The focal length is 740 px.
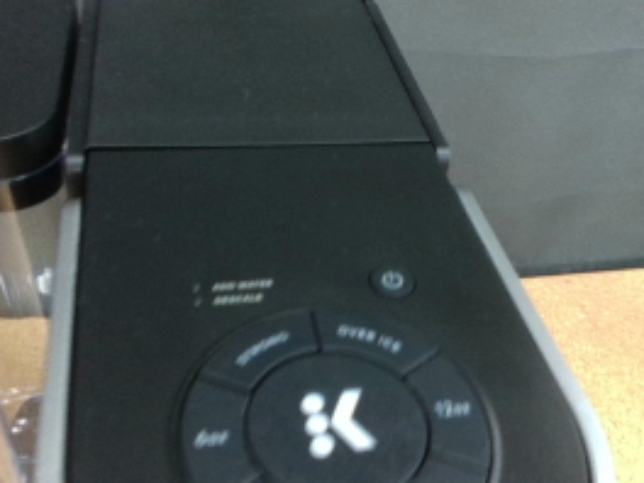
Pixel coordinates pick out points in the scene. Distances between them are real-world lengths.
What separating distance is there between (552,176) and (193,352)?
20.05 inches

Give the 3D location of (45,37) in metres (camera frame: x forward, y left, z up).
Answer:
(0.272, 0.098, 0.072)

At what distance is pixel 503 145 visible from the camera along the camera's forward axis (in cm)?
59.3

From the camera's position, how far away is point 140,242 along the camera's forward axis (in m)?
0.198

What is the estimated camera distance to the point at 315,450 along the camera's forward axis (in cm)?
15.4

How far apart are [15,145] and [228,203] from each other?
0.070 metres

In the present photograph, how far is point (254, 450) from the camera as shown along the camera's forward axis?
0.503 ft

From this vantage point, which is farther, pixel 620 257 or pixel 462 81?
pixel 620 257

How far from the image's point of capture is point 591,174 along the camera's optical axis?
63.1cm

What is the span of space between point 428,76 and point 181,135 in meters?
0.341

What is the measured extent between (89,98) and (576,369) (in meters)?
0.456

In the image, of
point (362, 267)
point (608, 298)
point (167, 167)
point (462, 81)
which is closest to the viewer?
point (362, 267)

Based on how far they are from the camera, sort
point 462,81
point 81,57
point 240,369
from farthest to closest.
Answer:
1. point 462,81
2. point 81,57
3. point 240,369

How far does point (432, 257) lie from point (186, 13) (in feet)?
0.516

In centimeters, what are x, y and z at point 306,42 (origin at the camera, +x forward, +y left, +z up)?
(29.0, 0.6, 7.7)

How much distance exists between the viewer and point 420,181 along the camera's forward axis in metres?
0.229

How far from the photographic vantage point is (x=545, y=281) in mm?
651

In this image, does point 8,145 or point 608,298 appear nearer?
point 8,145

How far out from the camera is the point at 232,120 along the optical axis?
0.245 meters

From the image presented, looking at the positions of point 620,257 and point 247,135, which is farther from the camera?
point 620,257

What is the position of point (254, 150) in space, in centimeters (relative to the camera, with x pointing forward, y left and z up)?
(23.4, 2.1, 2.9)

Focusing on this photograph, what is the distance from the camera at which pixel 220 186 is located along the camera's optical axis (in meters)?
0.219

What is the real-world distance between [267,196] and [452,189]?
0.057m
